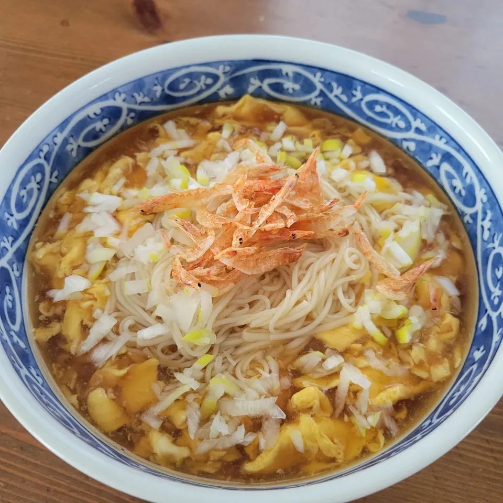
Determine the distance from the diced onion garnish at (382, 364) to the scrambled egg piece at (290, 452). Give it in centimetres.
Just about 4.8 centimetres.
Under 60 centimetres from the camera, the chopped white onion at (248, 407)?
Yes.
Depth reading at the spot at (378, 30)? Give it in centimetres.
The spot at (378, 30) sits about 36.7 centimetres away.
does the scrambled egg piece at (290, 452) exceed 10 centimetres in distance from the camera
Yes.
